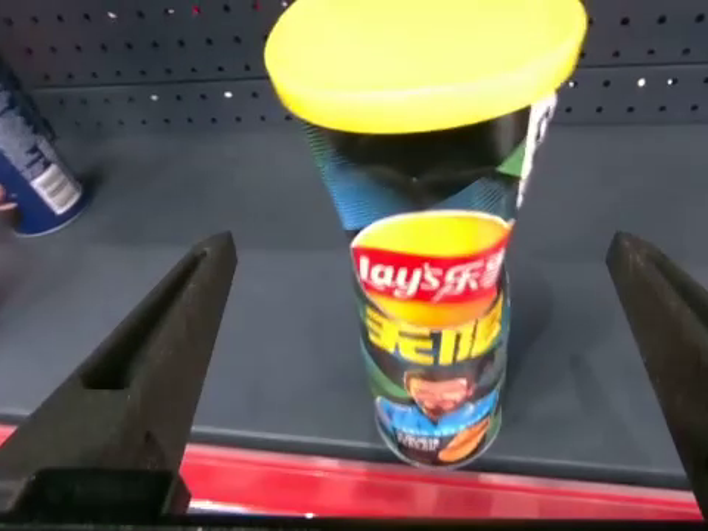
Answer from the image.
**Tell me how far into the scene the surface at (661, 140) sits, measured from the camera.
1. 9.8 cm
2. 15.3 cm
3. 37.8 cm
4. 24.1 cm**
3

**Estimate the camera's range to the can near (427, 339).
1. 14.8 cm
2. 8.0 cm**
1

**Is it the case that the surface at (158, 105) lies farther from the camera than the surface at (668, 55)?
1. Yes
2. No**
1

**What's the z-distance of the surface at (484, 326) from the camera?
1. 10.1 cm
2. 15.0 cm**
2

**Does the surface at (224, 204) lie beyond 62 cm of the camera?
1. No
2. Yes**
1

**I'd like the distance from the camera to the surface at (409, 487).
1. 22.7 cm
2. 12.6 cm**
1

